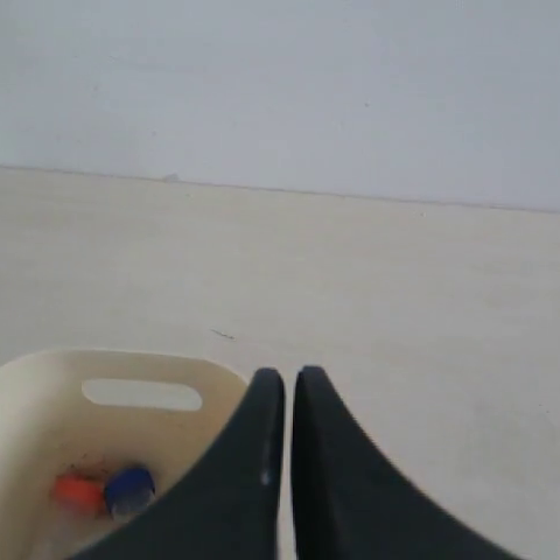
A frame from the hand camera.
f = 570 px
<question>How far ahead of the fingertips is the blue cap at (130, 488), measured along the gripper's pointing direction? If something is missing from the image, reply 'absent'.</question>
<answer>22.6 cm</answer>
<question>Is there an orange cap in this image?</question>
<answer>Yes</answer>
